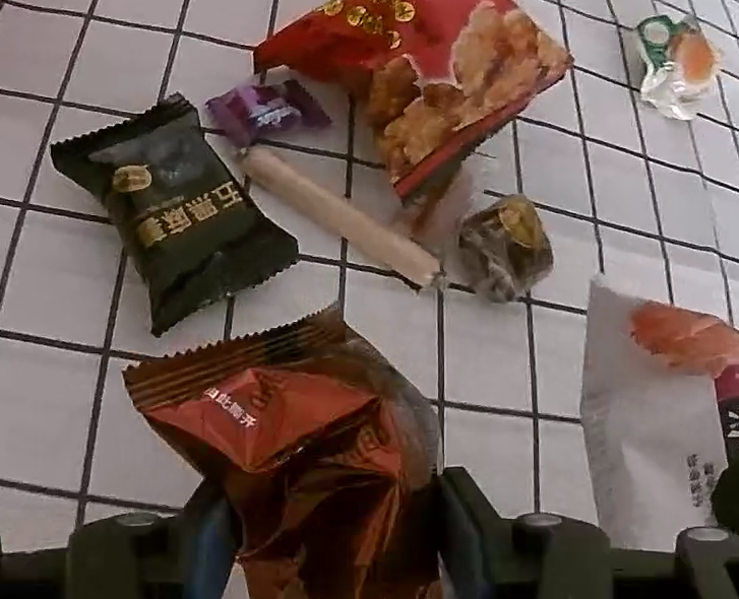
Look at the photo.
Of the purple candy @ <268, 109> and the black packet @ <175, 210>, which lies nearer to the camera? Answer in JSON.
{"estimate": "black packet"}

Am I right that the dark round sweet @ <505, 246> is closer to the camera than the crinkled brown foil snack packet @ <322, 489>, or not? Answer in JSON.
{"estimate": false}

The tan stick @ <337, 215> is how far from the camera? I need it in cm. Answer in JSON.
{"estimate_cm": 27}

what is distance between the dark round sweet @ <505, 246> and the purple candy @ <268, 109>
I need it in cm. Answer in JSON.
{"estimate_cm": 10}

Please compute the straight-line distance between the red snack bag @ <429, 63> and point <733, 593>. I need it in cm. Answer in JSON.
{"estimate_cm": 21}

